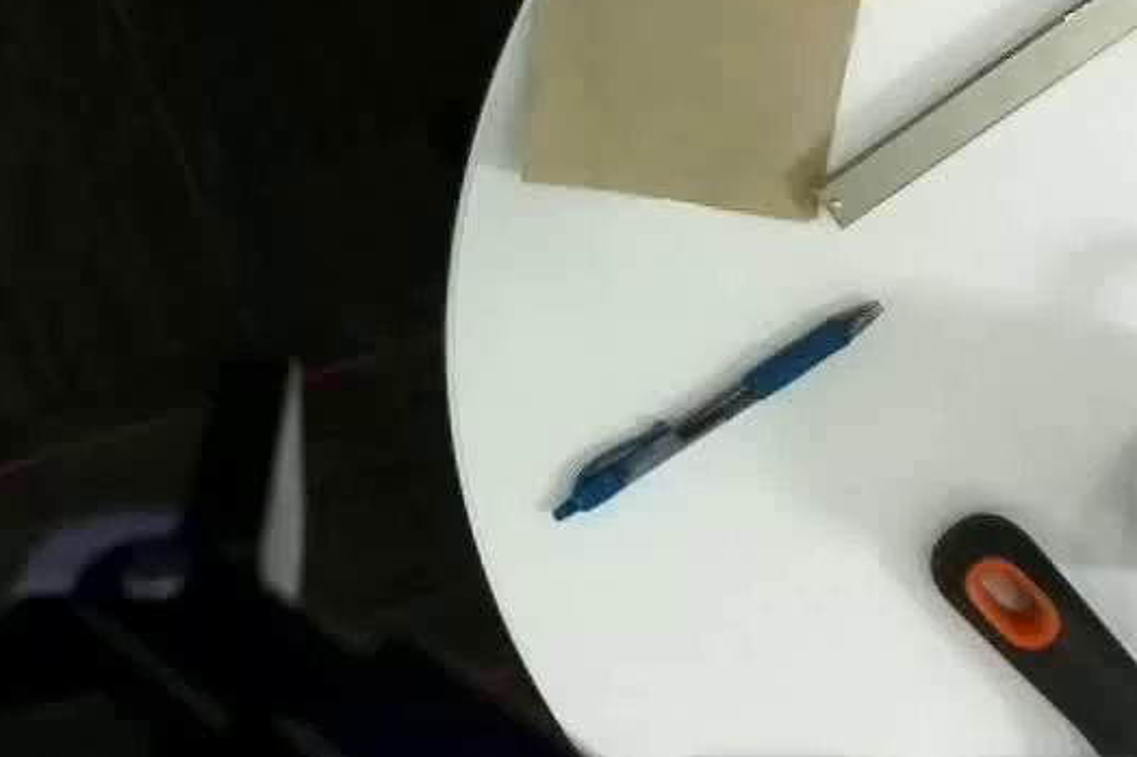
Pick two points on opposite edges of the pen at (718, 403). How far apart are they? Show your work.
True span: about 14.1 cm
Opposite edges: (553, 510), (876, 302)
Span in the image = sqrt((876 - 553)^2 + (510 - 302)^2) = 384 px
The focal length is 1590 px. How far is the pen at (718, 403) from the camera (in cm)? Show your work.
Distance = focal length * true span / span in the image = 1590 * 14.1 / 384 = 58.4 cm
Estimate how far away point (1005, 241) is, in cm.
55.7
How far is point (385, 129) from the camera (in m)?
1.321
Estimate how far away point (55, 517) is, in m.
1.480
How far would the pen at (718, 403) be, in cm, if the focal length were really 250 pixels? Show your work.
Distance = focal length * true span / span in the image = 250 * 14.1 / 384 = 9.2 cm
